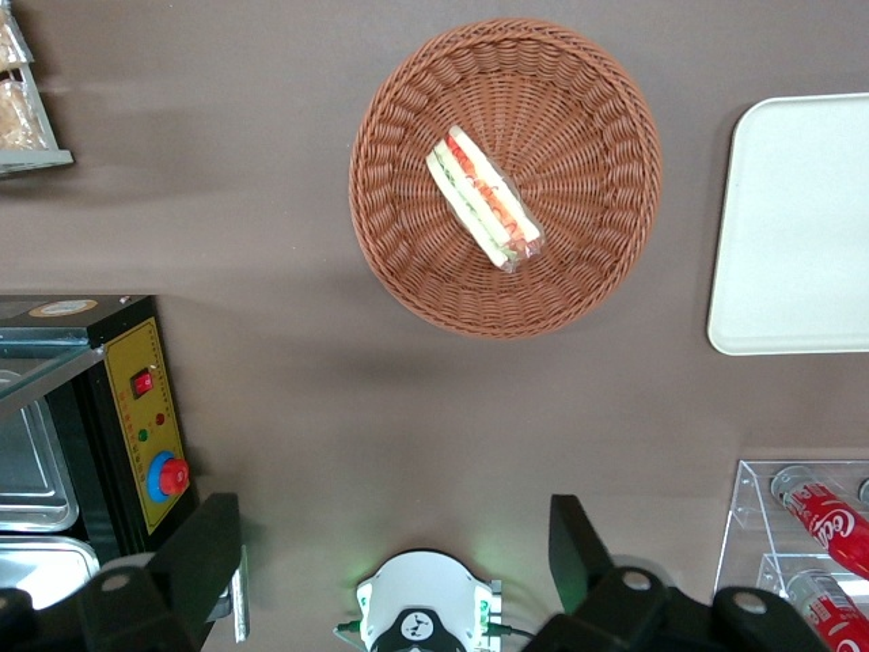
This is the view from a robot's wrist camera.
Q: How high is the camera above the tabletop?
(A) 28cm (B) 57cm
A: (B) 57cm
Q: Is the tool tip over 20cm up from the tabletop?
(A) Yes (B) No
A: (A) Yes
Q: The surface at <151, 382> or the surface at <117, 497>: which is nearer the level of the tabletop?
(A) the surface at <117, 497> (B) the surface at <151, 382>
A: (B) the surface at <151, 382>
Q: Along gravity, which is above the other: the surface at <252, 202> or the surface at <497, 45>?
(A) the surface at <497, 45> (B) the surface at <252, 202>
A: (A) the surface at <497, 45>
